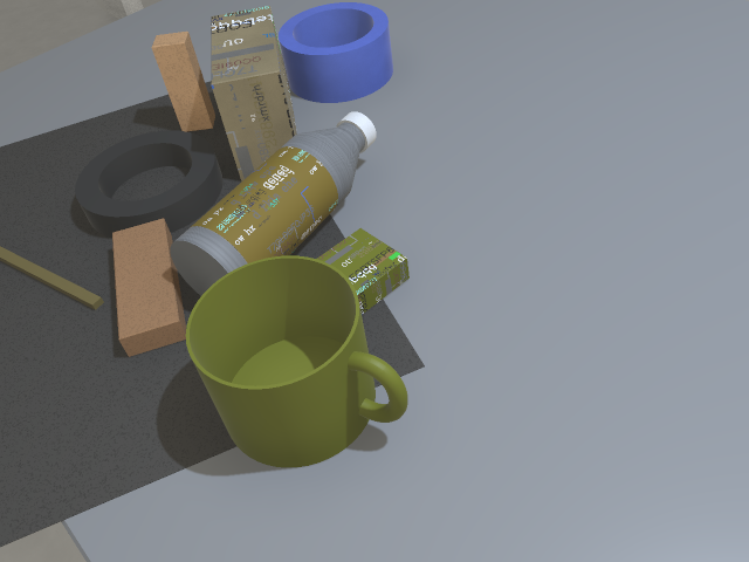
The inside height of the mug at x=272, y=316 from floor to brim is 6.9 centimetres.
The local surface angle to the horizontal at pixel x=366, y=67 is 90°.
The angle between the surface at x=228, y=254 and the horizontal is 45°.
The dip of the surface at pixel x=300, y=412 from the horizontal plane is 90°.
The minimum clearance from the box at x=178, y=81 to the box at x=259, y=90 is 2.1 centimetres.
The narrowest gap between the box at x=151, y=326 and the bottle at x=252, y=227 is 0.5 centimetres.
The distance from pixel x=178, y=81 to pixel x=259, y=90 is 11.9 centimetres.
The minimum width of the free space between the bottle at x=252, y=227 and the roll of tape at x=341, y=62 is 8.5 centimetres.
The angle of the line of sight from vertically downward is 45°.
